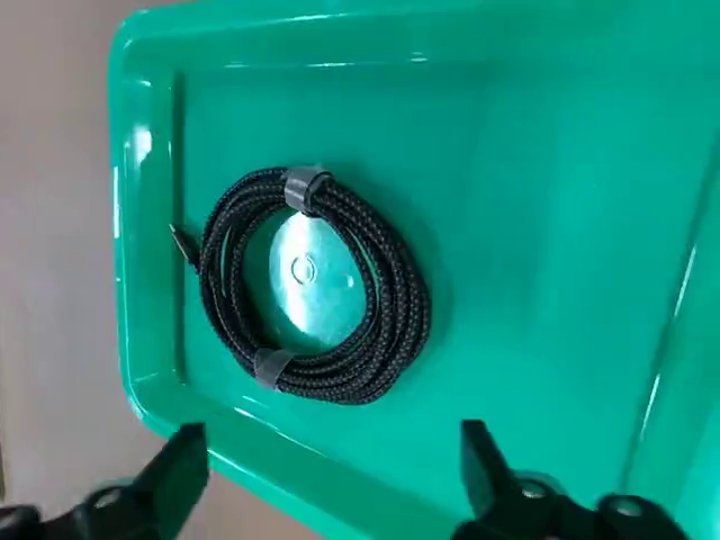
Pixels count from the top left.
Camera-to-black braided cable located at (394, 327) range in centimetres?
20.6 centimeters.
